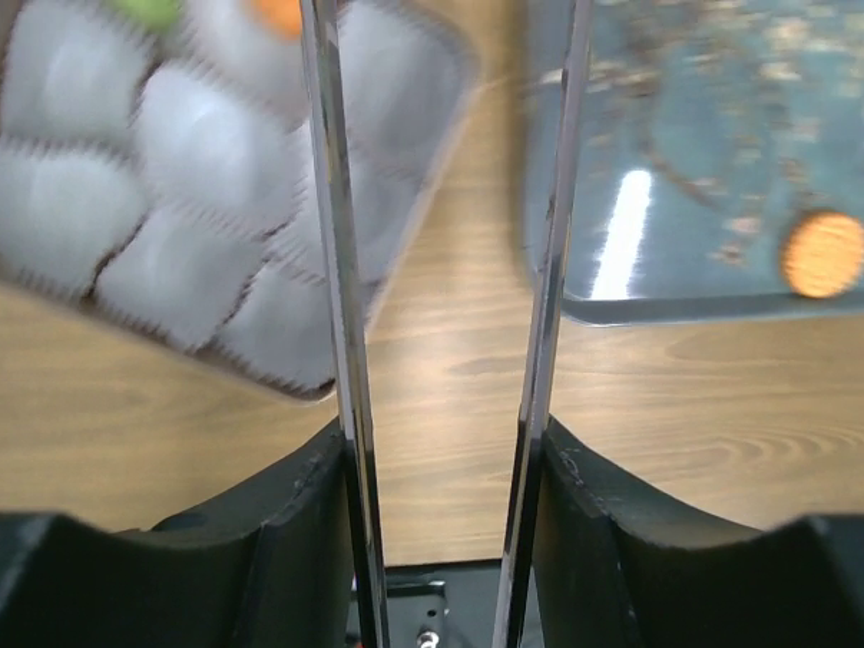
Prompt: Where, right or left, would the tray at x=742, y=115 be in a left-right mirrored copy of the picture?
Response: left

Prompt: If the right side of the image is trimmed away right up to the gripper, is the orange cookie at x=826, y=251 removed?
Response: yes

